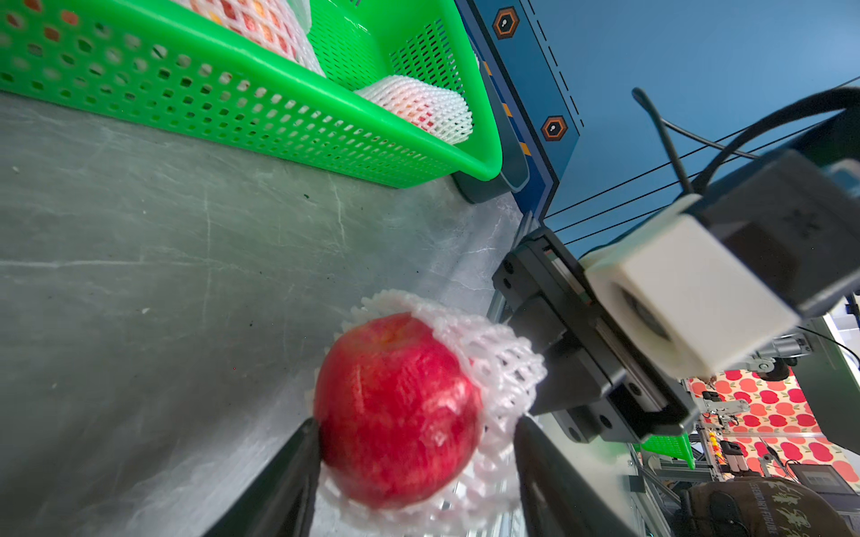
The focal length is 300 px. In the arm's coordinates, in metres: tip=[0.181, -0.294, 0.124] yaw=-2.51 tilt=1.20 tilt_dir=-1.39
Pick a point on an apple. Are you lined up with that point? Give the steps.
Apple: at (398, 405)
Spot straight below the gripper: (421, 433)
Offset right in the picture: about -0.014 m
Offset up in the picture: about 0.006 m
Picture right, in the arm's axes = (cos(yaw), sin(yaw)) = (cos(-2.51), sin(-2.51)) = (-0.807, -0.590)
Picture up, in the arm's axes = (-sin(yaw), cos(yaw)) = (0.590, -0.807)
Move = offset right * picture right + offset up * picture up = -0.014 * (-0.807, -0.590) + 0.006 * (0.590, -0.807) = (0.015, 0.003) m
Target = tip + move = (0.181, -0.294) + (0.015, 0.003) = (0.196, -0.291) m
Distance to move = sqrt(0.015^2 + 0.003^2) = 0.015 m
Lined up (within 0.02 m)? 0.015 < 0.02, so yes
